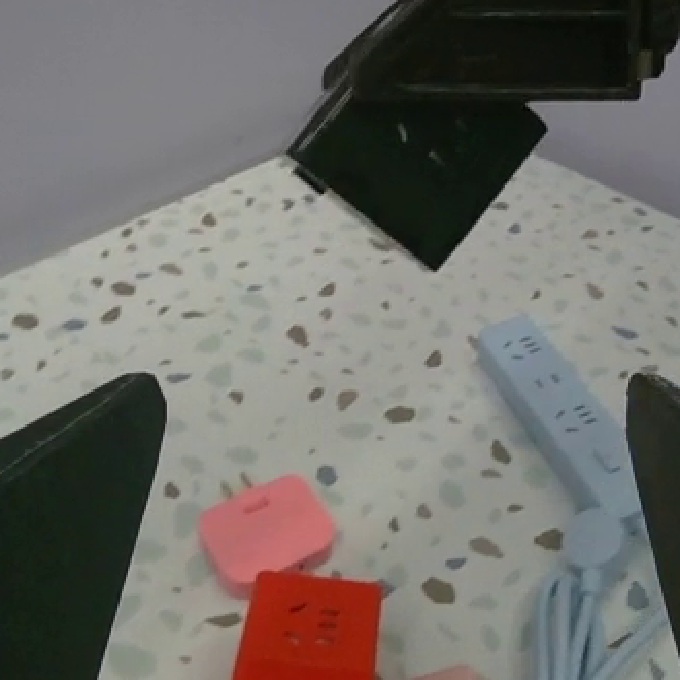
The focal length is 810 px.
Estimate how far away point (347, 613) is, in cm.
35.5
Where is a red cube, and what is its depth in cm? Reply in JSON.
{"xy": [306, 668], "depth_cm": 33.4}
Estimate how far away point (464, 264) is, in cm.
69.2
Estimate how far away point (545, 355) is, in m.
0.56
